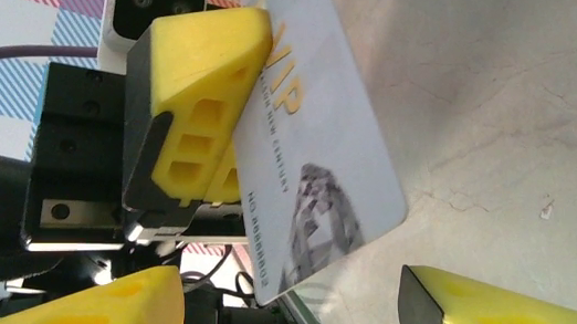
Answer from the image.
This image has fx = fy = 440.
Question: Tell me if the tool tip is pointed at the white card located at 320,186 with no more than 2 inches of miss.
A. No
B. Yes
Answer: B. Yes

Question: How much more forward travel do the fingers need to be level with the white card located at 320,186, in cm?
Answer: 1.0 centimetres.

